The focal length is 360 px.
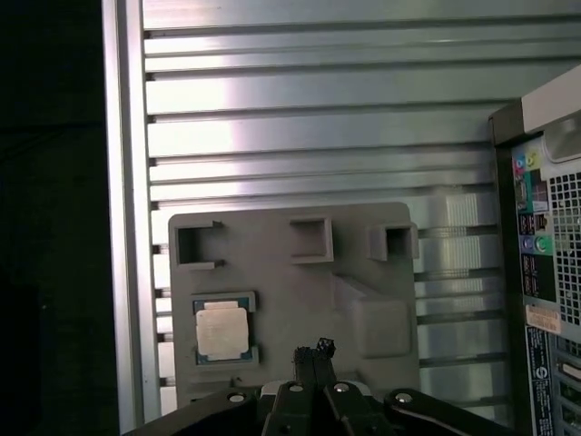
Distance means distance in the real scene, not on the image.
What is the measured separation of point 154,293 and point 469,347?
295 millimetres

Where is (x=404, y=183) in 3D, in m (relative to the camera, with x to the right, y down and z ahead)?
(0.107, -0.037, 0.335)

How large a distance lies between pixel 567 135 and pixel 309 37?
0.228 m

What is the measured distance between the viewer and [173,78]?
1.089ft

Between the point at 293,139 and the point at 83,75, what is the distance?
1137 millimetres

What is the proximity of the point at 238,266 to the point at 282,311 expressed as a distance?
0.056 metres

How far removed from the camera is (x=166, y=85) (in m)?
0.331

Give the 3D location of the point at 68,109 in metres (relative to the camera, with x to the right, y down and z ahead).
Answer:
(-0.718, -0.369, 1.157)

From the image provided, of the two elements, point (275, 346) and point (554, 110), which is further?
point (275, 346)

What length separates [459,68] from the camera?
0.338 metres

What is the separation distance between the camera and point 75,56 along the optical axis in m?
1.157

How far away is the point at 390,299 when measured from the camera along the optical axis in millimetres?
189

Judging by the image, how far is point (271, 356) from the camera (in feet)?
1.048

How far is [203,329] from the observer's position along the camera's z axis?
30.3cm

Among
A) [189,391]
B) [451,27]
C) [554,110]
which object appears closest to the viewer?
[554,110]

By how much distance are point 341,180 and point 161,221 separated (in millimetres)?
170

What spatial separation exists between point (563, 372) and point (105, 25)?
507 millimetres

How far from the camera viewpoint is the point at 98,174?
3.797 ft

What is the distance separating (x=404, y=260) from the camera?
0.327 meters

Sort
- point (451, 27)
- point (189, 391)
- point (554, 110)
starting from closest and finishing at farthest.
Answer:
1. point (554, 110)
2. point (189, 391)
3. point (451, 27)

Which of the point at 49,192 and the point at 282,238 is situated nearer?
the point at 282,238

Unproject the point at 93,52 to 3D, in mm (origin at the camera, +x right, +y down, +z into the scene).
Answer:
(-636, -556, 1158)

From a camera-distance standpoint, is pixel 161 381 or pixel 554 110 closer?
pixel 554 110
